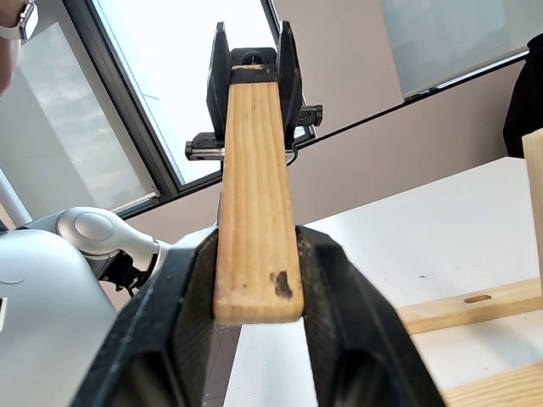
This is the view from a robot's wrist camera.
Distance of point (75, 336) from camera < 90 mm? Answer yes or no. No
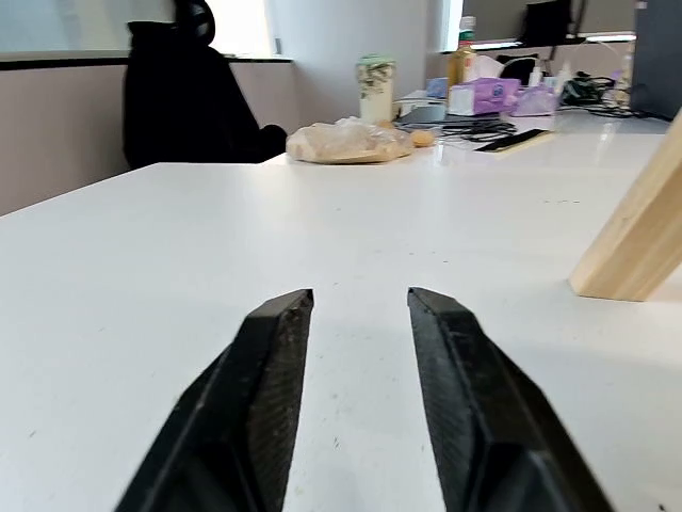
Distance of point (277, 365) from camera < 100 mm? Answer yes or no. Yes
